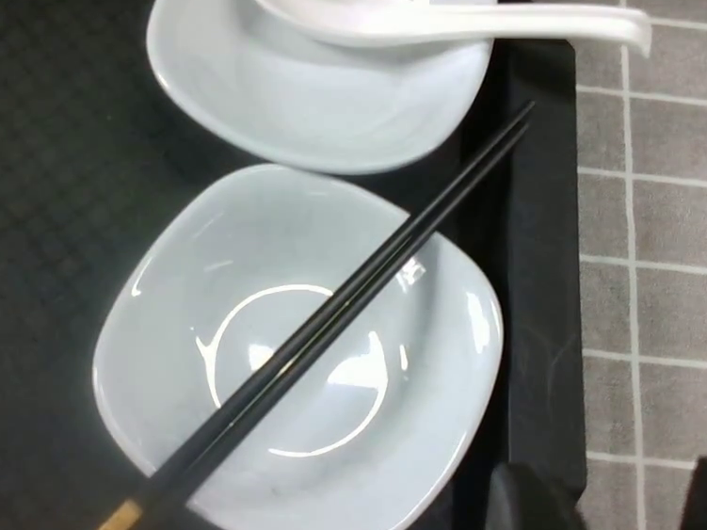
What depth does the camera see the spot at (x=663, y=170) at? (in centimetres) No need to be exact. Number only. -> 35
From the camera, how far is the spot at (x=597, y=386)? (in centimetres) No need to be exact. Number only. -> 32
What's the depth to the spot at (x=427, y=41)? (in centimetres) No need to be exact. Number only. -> 33
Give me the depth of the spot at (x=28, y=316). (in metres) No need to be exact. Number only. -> 0.29
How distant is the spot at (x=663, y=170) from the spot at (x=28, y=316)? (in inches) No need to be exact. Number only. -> 10
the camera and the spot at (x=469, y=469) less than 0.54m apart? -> yes
